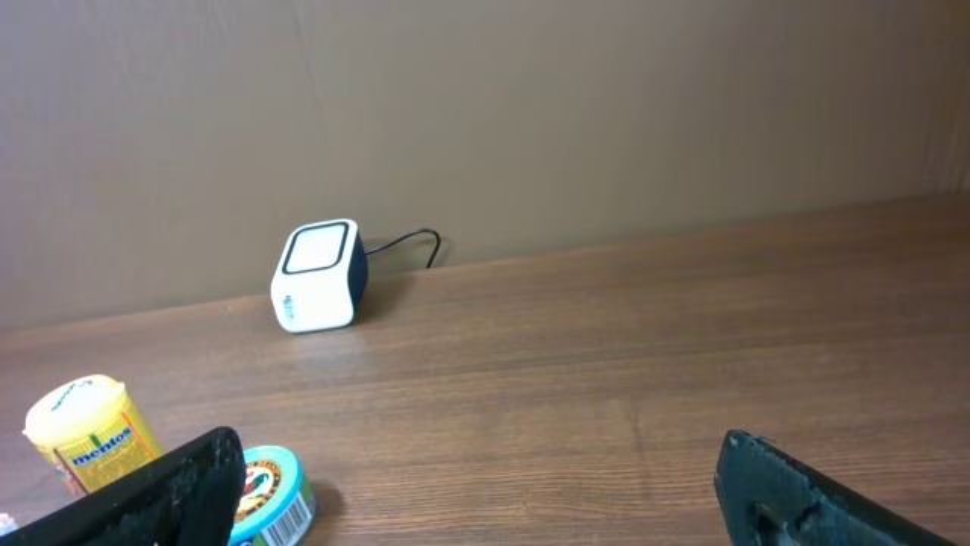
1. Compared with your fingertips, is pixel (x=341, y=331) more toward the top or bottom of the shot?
Top.
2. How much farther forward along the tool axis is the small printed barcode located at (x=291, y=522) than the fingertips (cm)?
Around 13.2 cm.
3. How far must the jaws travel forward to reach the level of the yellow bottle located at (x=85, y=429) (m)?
Around 0.170 m.
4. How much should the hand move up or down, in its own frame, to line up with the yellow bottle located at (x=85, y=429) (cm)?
Down by 15.3 cm.
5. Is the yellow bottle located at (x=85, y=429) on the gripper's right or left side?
Left.
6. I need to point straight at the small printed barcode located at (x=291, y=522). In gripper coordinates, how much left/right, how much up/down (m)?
Left by 0.115 m and down by 0.189 m.
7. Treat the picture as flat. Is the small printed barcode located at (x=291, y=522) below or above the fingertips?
Below.
